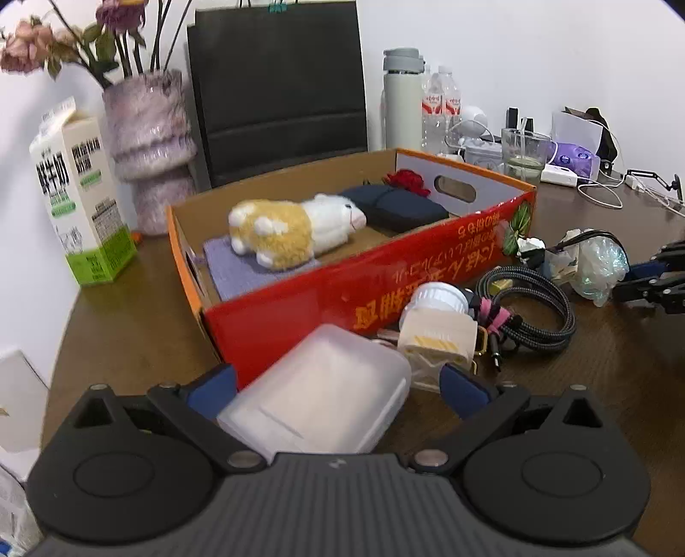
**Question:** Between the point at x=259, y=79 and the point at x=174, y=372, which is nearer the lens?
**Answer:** The point at x=174, y=372.

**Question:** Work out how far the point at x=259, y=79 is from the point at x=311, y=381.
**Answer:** 42.4 centimetres.

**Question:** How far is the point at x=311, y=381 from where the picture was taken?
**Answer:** 14.8 centimetres.

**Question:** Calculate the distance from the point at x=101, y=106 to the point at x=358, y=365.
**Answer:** 55.6 centimetres.

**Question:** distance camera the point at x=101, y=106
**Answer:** 35.0 centimetres.

